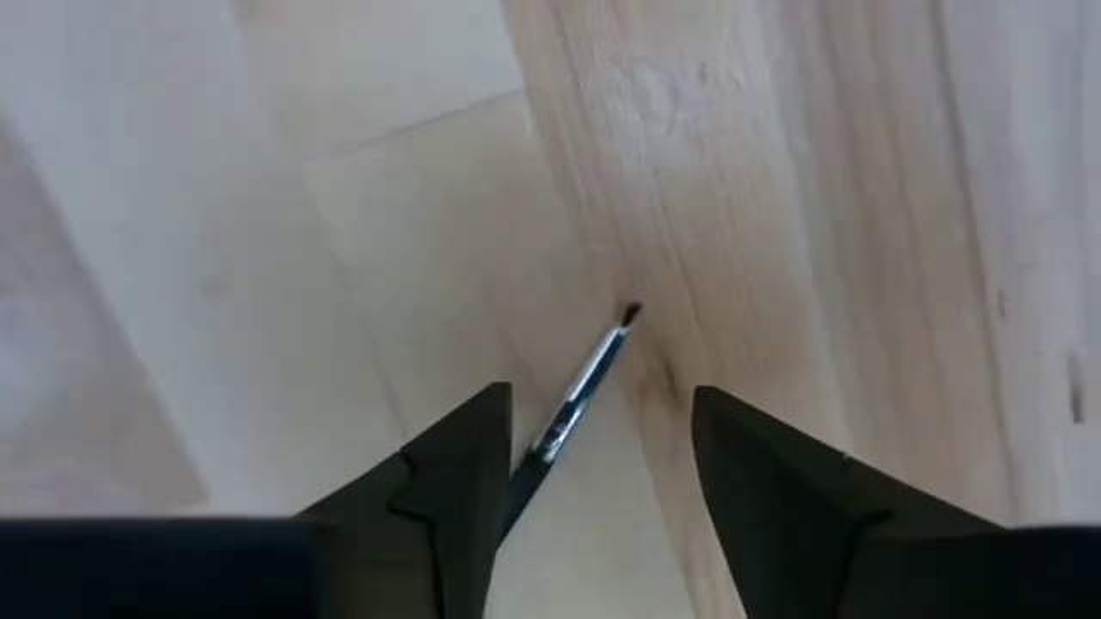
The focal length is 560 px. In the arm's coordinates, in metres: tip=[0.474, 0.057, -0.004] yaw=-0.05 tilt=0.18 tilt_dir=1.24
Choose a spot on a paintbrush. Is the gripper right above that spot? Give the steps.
Paintbrush: pixel (577, 399)
Spot straight below the gripper: (602, 398)
Error right in the image ≈ -0.005 m
Error up in the image ≈ 0.000 m
Image right, in the arm's axes = (cos(yaw), sin(yaw)) = (cos(-0.05), sin(-0.05)) = (0.999, -0.050)
Image up, in the arm's axes = (-sin(yaw), cos(yaw)) = (0.050, 0.999)
Move = error right * image right + error up * image up = -0.005 * (0.999, -0.050) + 0.000 * (0.050, 0.999) = (-0.005, 0.000) m
Target = tip + move = (0.474, 0.057) + (-0.005, 0.000) = (0.469, 0.057) m
Length of the move = sqrt((-0.005)^2 + 0.000^2) = 0.005 m
Lined up (within 0.02 m)? 0.005 < 0.02, so yes
